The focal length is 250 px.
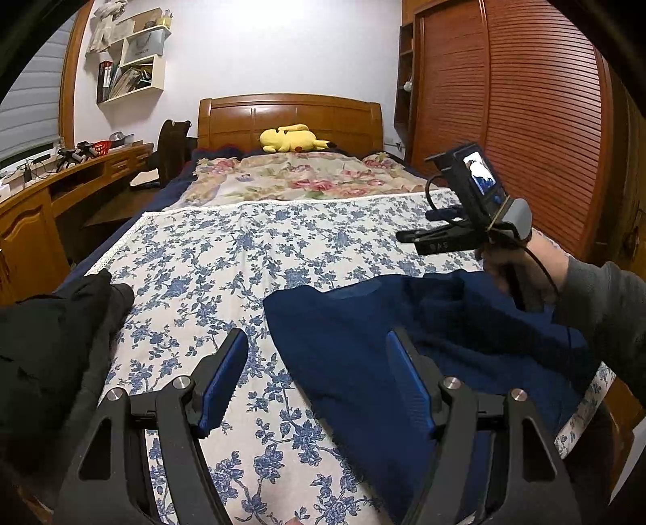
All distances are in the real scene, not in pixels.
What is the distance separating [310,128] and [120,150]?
133.4 cm

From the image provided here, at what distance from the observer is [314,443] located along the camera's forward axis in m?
0.181

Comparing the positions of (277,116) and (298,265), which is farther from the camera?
(277,116)

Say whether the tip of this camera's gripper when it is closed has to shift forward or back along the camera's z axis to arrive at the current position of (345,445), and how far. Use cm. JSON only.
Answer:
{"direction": "forward", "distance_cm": 4.2}

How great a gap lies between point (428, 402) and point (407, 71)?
223.8 cm

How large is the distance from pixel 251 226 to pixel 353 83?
173.3 centimetres

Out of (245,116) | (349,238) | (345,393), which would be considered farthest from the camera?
(245,116)

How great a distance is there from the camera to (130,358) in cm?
23.7

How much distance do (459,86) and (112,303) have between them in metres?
1.683

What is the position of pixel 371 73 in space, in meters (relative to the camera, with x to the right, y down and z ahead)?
(0.448, -1.618, 1.504)

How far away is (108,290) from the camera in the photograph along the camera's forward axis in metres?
0.251

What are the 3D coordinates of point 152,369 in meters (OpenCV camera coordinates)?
(-0.195, 0.115, 0.233)

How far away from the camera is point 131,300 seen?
318 millimetres

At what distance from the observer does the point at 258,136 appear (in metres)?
1.560

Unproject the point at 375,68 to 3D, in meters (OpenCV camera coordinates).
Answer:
(0.480, -1.665, 1.480)

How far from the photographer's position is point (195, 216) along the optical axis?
66.9 centimetres

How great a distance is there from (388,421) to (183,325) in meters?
0.283

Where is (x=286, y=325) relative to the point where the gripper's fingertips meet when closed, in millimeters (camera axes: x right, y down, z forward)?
(-36, 30, 173)

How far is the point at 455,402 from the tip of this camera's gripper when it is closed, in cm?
8.1

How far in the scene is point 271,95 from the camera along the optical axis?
1.469 meters

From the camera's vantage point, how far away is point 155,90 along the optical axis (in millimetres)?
1166

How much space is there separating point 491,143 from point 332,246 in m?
1.055

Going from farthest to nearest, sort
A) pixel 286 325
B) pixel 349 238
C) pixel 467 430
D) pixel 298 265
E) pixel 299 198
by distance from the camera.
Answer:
pixel 299 198 → pixel 349 238 → pixel 298 265 → pixel 286 325 → pixel 467 430

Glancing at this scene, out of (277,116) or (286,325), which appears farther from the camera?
(277,116)

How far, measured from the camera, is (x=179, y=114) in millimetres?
1380

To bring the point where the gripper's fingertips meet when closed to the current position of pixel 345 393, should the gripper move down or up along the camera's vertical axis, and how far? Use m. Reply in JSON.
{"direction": "down", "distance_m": 0.082}

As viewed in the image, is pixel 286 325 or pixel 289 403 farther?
pixel 286 325
